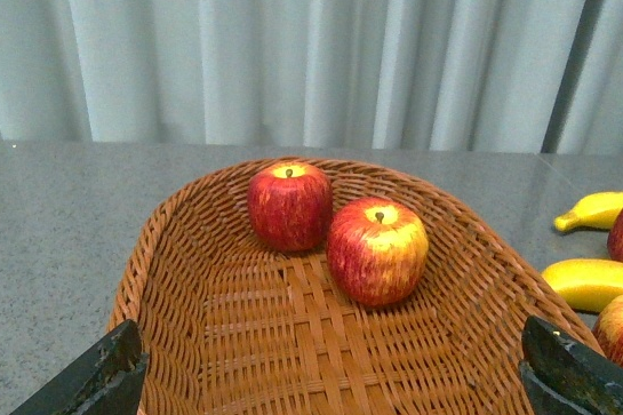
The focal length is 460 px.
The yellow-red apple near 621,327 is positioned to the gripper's right.
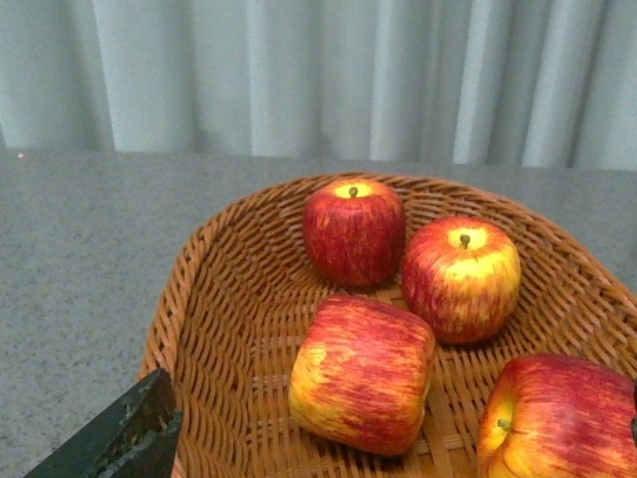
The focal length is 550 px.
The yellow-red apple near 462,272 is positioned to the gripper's right.
